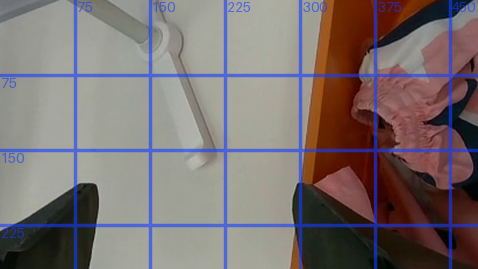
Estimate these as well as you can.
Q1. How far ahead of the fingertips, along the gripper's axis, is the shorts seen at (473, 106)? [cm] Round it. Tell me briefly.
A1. Approximately 11cm.

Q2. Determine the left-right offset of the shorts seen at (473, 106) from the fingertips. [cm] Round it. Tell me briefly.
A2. Roughly 18cm right for the shorts seen at (473, 106).

